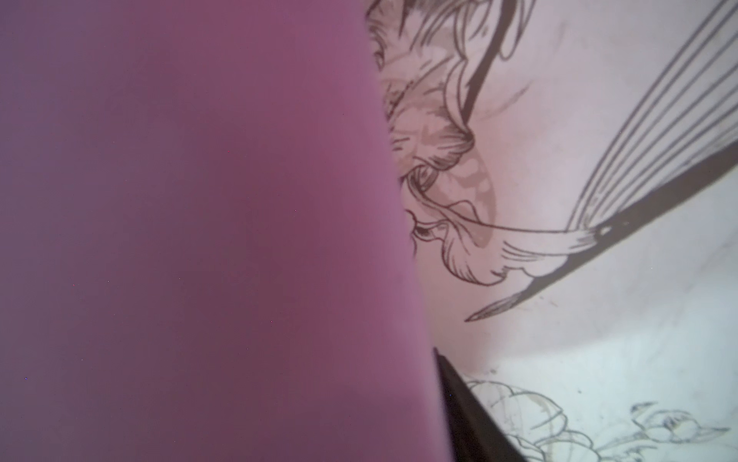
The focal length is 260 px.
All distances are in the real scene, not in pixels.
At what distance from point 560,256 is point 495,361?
43mm

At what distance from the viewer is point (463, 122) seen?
7.8cm

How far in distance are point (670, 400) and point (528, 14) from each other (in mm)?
120

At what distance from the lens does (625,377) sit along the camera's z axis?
0.086 metres

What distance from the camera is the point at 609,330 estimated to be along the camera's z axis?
0.273 feet

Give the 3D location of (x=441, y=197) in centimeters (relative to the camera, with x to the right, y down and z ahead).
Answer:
(2.6, -0.9, 8.5)

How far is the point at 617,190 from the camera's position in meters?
0.073

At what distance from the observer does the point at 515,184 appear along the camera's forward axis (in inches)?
3.10

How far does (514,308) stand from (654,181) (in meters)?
0.050

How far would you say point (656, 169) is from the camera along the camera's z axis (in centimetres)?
6.9

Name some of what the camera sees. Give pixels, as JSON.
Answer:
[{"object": "lilac paper", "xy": [200, 240]}]

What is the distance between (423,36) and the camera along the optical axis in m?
0.074

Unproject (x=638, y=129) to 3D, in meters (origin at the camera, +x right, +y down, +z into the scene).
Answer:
(0.073, -0.023, 0.068)

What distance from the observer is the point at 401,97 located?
0.080 m

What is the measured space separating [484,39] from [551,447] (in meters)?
0.136
